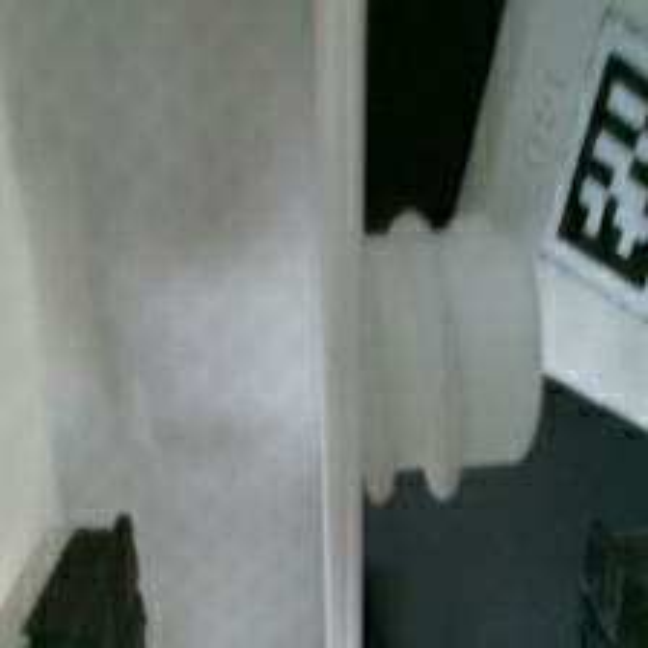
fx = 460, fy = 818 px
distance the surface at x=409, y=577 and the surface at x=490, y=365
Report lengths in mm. approx. 63 mm
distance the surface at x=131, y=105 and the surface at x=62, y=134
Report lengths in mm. approx. 14 mm
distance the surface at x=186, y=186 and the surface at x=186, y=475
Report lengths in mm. approx. 38 mm
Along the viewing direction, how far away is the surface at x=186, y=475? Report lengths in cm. approx. 10.5 cm
